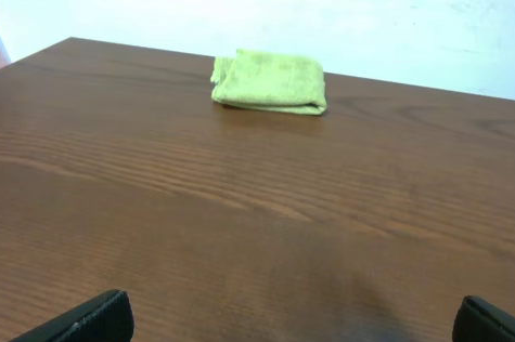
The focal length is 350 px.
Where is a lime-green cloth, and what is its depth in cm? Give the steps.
Position in the image: (265, 81)
Endpoints: (212, 75), (325, 87)
Size in the image = sqrt((325 - 212)**2 + (87 - 75)**2) = 114 px
Real size ~ 16.0 cm
Depth = focal length * real size / size in the image = 350 * 16.0 / 114 = 49.1 cm
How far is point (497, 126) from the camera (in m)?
0.483
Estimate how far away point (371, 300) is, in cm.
26.6
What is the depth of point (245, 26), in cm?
61.7
